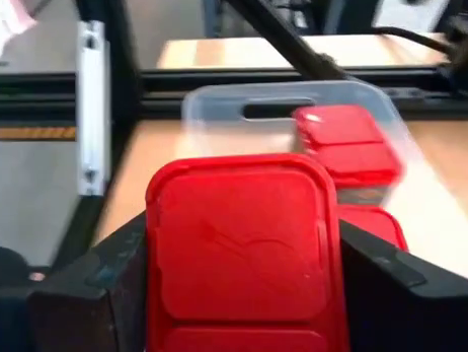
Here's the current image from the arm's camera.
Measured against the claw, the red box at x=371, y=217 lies right.
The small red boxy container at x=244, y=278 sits 3cm from the gripper's fingertips.
